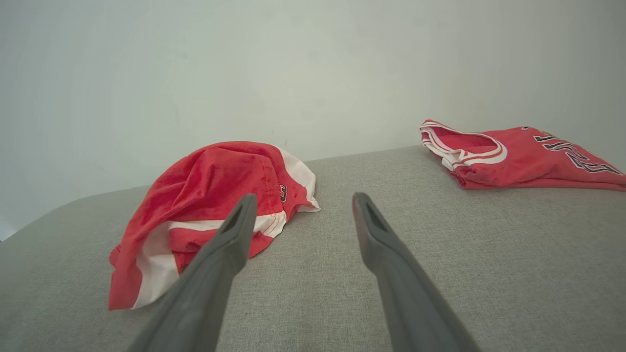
Tell me if the surface at (360, 151) is farther away than the jersey at (513, 156).
(A) Yes
(B) No
A

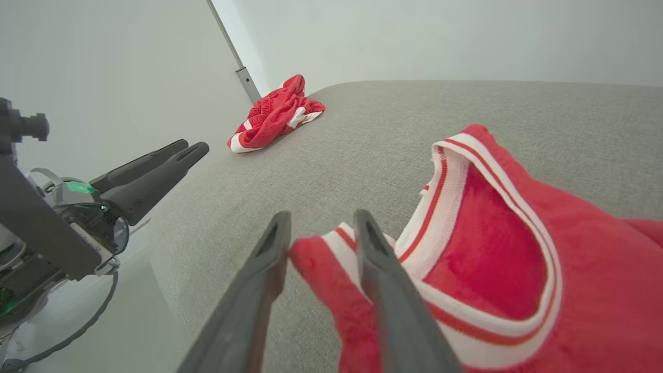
Tell me if the surface at (288, 205) is farther away than the surface at (608, 197).
(A) Yes
(B) No
A

